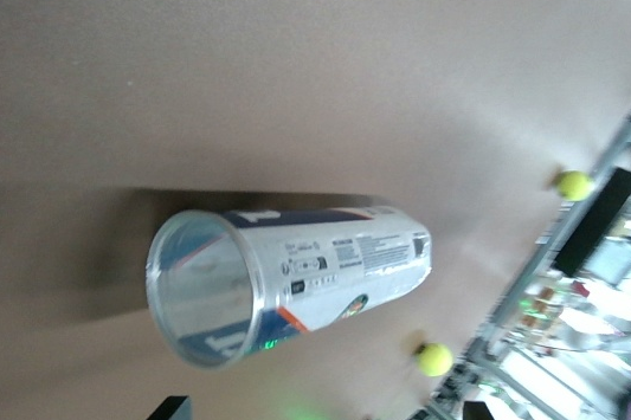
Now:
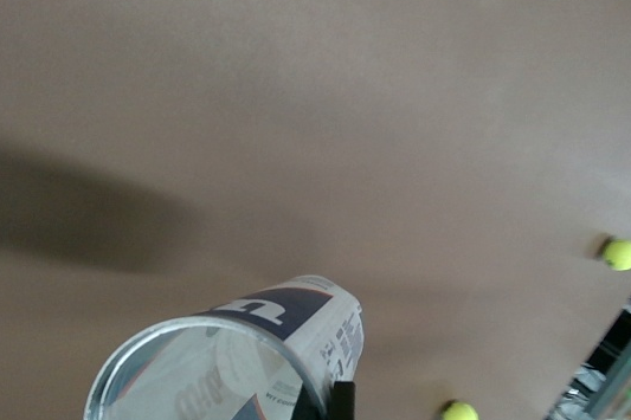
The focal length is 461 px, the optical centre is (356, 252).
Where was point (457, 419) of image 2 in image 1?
[431, 360]
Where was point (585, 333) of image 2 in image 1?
[519, 258]
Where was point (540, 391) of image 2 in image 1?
[478, 315]
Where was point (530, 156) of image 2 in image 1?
[549, 92]
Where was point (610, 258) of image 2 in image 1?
[564, 190]
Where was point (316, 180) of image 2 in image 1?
[393, 131]
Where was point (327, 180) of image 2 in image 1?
[402, 130]
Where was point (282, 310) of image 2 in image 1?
moved
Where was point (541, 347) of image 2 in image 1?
[491, 277]
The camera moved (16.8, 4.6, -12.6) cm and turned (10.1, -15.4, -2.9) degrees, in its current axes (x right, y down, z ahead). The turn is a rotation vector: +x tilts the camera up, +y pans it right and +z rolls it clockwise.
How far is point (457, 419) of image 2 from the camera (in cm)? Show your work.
In image 1: (431, 360)
Lens distortion: small
Without the rotation = (431, 360) rotated by (-10.1, 15.4, 2.9) degrees = (568, 473)
Parallax in x = 568 - 457 = 111 px
Pixels from centre = 568 - 356 = 212 px
Depth = (focal length * move right - pixels from centre * move ahead) / parallax = (461 * 16.8 - 212 * (-12.6)) / 111 = (7744.8 - (-2671.2)) / 111 = 10416 / 111 = 93.8 cm
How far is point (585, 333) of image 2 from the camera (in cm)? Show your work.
In image 1: (519, 258)
Lens distortion: small
Without the rotation = (519, 258) rotated by (-10.1, 15.4, 2.9) degrees = (680, 361)
Parallax in x = 680 - 585 = 95 px
Pixels from centre = 680 - 356 = 324 px
Depth = (focal length * move right - pixels from centre * move ahead) / parallax = (461 * 16.8 - 324 * (-12.6)) / 95 = (7744.8 - (-4082.4)) / 95 = 11827.2 / 95 = 124.5 cm
